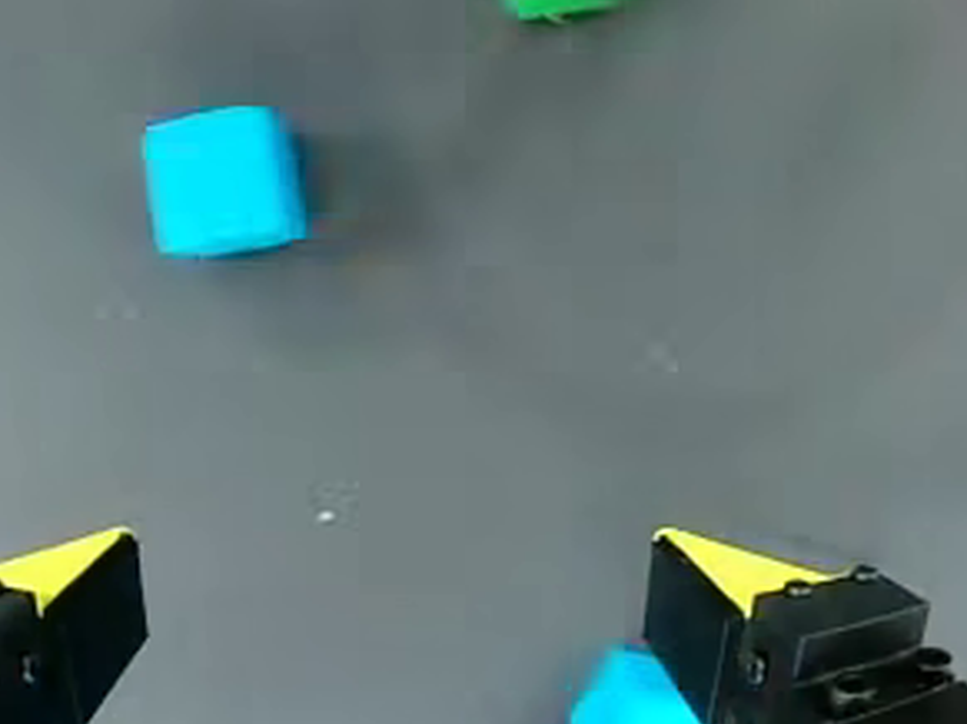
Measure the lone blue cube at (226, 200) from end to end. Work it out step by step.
Real size ≈ 3.3 cm
Endpoints: (216, 108), (232, 253)
Size in pixels = √((232 - 216)² + (253 - 108)²) = 146 px
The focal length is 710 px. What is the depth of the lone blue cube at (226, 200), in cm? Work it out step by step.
Distance = focal length · real size / size in pixels = 710 · 3.3 / 146 = 16.0 cm
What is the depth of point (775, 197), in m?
0.179
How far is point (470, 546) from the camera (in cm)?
18.1
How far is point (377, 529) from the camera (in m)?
0.182
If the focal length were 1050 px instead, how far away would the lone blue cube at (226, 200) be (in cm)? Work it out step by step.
Distance = focal length · real size / size in pixels = 1050 · 3.3 / 146 = 23.7 cm
